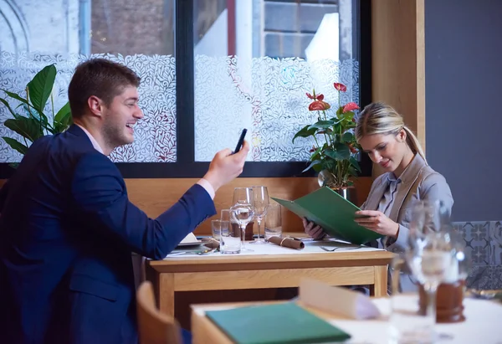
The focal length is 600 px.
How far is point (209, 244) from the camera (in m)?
2.307
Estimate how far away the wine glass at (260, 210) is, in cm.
253.1
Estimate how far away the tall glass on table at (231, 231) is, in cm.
212.7
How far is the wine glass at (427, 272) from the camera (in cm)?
106.6
